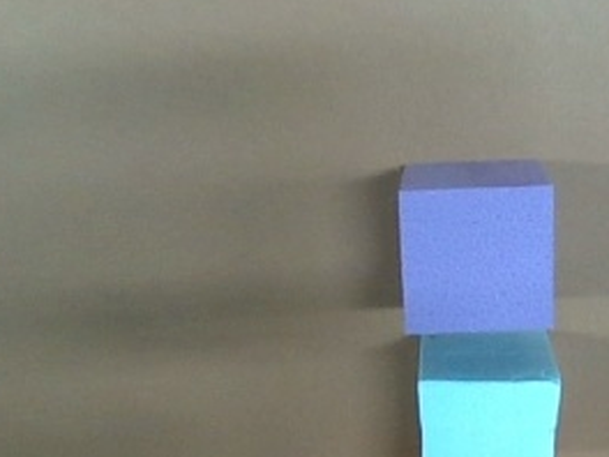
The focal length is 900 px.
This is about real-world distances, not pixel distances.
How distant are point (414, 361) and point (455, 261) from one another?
9.4 cm

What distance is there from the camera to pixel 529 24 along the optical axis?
37.0 centimetres

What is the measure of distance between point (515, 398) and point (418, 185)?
9.7cm

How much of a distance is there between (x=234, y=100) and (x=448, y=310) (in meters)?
0.133

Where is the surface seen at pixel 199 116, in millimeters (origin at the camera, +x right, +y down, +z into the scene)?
(-44, -48, 405)

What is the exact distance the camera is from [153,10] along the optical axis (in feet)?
1.296

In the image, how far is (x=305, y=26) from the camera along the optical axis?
0.386 m

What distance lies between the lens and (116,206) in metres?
0.422

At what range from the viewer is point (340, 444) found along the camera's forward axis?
17.29 inches

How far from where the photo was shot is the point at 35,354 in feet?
1.475

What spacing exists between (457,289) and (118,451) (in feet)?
0.681

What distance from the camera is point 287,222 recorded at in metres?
0.412

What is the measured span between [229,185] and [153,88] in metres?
0.052

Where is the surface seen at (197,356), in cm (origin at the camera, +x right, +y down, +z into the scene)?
(-5.0, 6.2, 43.8)

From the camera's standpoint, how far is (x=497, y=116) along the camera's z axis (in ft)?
1.257

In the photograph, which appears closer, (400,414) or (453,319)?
(453,319)

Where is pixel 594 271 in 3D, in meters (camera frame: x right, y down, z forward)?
(0.132, 0.019, 0.395)

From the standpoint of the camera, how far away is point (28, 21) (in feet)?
1.329

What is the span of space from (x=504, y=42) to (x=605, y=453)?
8.08 inches

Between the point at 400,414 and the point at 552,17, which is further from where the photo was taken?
the point at 400,414
